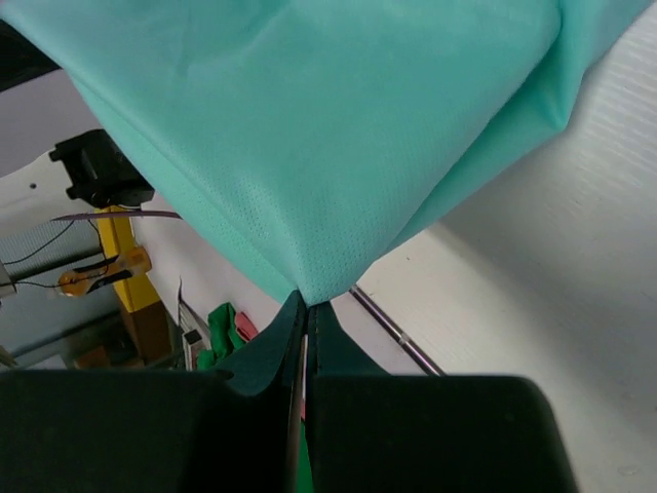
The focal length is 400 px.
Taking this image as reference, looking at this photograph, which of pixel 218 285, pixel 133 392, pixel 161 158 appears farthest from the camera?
pixel 218 285

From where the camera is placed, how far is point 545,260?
22.3 centimetres

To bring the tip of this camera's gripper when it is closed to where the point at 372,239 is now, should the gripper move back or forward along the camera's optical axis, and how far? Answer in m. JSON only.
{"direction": "back", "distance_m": 0.019}

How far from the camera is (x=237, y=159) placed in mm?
143

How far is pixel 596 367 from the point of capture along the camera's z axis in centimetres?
22.2

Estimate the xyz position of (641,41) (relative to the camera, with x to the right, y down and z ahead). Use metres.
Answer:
(0.125, -0.085, 0.160)

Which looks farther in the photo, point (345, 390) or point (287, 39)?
point (287, 39)

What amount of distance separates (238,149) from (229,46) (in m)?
0.06

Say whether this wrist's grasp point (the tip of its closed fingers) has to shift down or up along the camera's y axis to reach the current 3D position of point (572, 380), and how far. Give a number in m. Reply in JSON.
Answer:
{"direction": "down", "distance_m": 0.059}

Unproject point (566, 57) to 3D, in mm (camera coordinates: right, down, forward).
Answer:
(100, -82, 167)

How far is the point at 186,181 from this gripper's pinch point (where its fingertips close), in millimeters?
70

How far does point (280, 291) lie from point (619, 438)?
0.722ft

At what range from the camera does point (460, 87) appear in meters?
0.15

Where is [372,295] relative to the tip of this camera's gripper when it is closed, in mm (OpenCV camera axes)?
(44, 21, 204)

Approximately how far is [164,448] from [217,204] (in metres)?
0.13

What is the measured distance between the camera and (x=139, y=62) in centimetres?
16.8

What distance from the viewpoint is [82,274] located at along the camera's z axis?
2.941 ft

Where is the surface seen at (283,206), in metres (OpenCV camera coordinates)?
(-0.015, -0.015, 0.133)

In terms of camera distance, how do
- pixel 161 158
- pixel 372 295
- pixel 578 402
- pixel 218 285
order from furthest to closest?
pixel 218 285
pixel 372 295
pixel 578 402
pixel 161 158

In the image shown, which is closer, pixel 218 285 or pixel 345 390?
pixel 345 390

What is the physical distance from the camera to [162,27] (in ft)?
0.58

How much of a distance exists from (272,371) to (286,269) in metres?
0.06

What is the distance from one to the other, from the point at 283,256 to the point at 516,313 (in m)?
0.18

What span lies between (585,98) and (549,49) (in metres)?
0.03

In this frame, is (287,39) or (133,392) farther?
(287,39)

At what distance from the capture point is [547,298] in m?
0.23

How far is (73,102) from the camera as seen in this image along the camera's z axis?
0.69 m
